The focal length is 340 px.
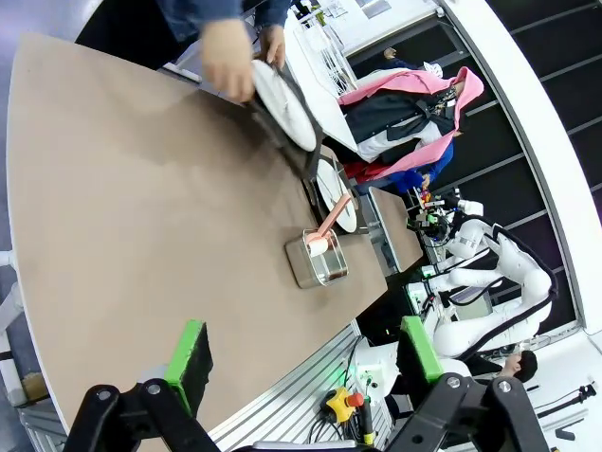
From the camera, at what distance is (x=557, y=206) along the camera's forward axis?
3.037 m

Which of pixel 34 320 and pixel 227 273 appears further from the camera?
pixel 227 273

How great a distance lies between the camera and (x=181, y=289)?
0.446 meters

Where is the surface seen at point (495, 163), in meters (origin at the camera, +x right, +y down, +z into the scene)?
(2.236, -0.728, 3.491)

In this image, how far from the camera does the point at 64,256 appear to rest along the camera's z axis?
31.3cm

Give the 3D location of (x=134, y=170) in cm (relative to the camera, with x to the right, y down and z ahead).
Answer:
(-23.7, -8.0, 44.6)

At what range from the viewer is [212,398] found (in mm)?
408

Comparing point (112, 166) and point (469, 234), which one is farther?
point (469, 234)

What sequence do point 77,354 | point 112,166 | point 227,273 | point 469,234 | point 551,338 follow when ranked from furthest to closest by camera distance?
point 551,338 > point 469,234 > point 227,273 > point 112,166 > point 77,354

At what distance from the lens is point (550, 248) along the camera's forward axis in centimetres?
326.4

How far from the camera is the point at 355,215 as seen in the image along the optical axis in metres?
1.230

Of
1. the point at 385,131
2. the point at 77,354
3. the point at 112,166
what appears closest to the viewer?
the point at 77,354

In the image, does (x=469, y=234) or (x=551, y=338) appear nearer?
(x=469, y=234)

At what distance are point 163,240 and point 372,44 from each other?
163.55 inches

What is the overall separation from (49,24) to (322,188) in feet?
5.208

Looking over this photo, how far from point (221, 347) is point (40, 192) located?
0.318 m

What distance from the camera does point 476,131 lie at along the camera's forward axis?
354.5 cm

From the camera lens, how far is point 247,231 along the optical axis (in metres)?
0.636

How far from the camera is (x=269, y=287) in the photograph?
2.053 ft

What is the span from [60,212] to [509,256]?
3.899ft

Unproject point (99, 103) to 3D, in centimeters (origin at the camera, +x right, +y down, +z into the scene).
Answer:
(-29.5, -18.0, 42.2)

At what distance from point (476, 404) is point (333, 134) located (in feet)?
5.089
